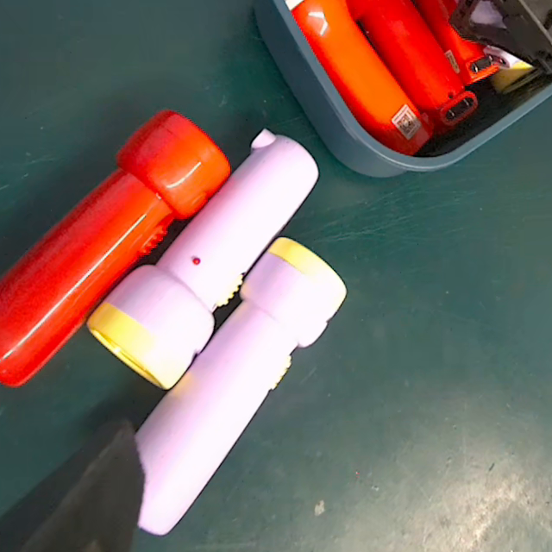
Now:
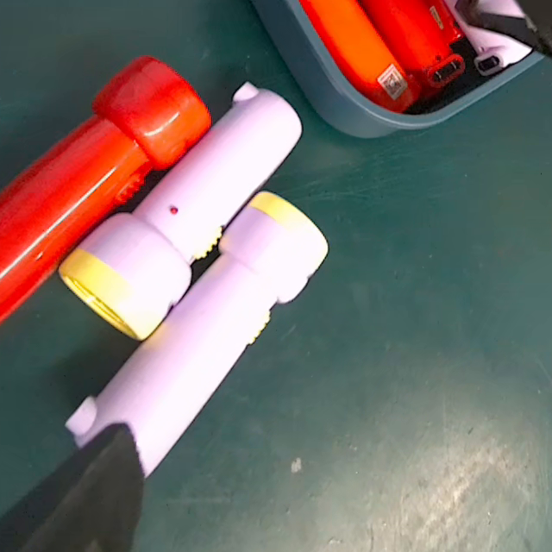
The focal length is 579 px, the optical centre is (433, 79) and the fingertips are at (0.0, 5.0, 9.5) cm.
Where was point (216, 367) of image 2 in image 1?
[240, 414]
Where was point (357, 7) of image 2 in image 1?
[370, 49]
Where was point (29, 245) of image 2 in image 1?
[59, 300]
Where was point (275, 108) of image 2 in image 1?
[291, 154]
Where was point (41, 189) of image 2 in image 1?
[69, 245]
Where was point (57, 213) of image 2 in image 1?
[84, 268]
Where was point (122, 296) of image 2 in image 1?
[148, 347]
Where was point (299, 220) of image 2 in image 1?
[317, 265]
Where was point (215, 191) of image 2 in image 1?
[235, 239]
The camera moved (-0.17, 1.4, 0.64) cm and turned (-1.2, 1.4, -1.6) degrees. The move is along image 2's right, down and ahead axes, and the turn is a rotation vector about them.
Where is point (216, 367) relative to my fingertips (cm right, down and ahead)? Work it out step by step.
Same point in image 1: (240, 414)
Lens distortion: small, but non-square pixels can throw off triangulation
Depth: about 24.8 cm
Right of the camera: about -9.3 cm
Down from the camera: about 11.5 cm
Offset = (right, down, depth) - fingertips = (-9.3, 11.5, 24.8) - (0.0, 5.0, 9.5) = (-9.3, 6.5, 15.3) cm
Is that point where the fingertips would close? no
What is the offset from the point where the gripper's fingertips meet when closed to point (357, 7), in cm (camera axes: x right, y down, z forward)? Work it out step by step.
Same point in image 1: (370, 49)
Lens distortion: small, but non-square pixels can throw off triangulation
Depth: about 32.9 cm
Right of the camera: about -4.3 cm
Down from the camera: about -3.8 cm
Offset = (right, down, depth) - fingertips = (-4.3, -3.8, 32.9) - (0.0, 5.0, 9.5) = (-4.3, -8.8, 23.4) cm
Is that point where the fingertips would close? no
